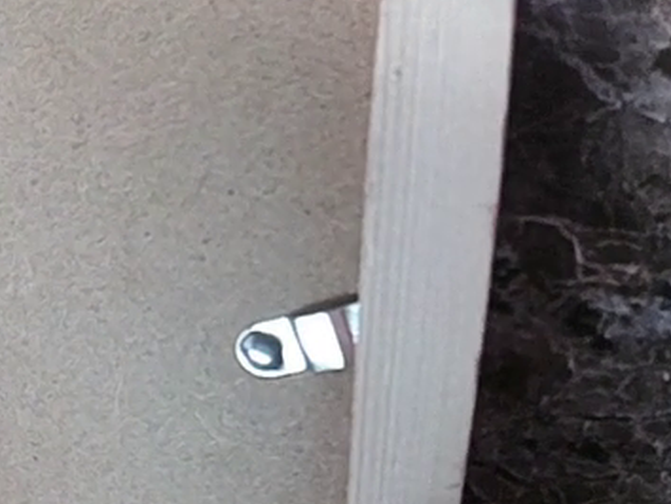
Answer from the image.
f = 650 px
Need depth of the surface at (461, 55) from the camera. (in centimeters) Approximately 6.7 centimeters.
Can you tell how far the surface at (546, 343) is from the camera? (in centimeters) Approximately 8.8 centimeters.
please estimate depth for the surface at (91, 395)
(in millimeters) Approximately 100 millimeters.
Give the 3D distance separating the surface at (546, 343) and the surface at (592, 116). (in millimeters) Approximately 33 millimeters.
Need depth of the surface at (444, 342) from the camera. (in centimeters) Approximately 7.2 centimeters.
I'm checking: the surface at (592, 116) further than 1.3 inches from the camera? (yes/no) Yes.
